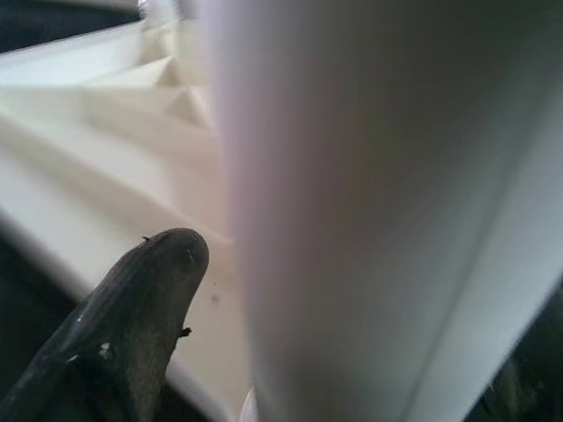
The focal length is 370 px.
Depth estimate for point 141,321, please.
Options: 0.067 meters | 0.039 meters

0.067 meters

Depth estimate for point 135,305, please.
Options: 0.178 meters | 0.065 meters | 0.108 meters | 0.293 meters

0.065 meters

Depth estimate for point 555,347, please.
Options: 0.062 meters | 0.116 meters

0.062 meters

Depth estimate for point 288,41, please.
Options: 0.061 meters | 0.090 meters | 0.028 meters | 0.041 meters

0.061 meters

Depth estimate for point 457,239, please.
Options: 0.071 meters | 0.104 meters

0.071 meters

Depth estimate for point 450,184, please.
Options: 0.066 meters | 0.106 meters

0.066 meters

